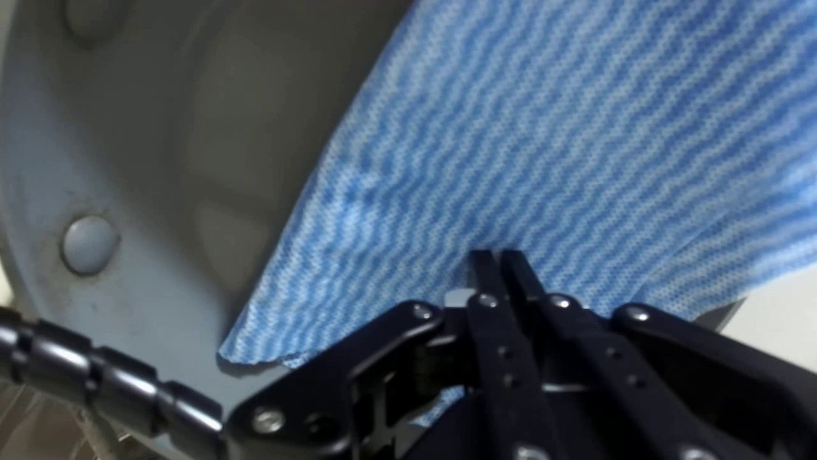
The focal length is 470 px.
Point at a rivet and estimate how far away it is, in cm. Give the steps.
Position in the image: (90, 245)
Endpoints: (70, 271), (106, 219)
Size in pixels = √((106 - 70)² + (271 - 219)²) = 63 px
Actual size ≈ 1.5 cm
Distance from the camera = focal length × actual size / size in pixels = 470 × 1.5 / 63 = 11.2 cm
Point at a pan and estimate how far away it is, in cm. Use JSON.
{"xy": [141, 153], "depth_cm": 12.8}
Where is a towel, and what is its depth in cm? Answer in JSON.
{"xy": [574, 147], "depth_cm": 14.0}
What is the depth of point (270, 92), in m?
0.133
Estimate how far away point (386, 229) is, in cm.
14.8
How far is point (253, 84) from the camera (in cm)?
13.1
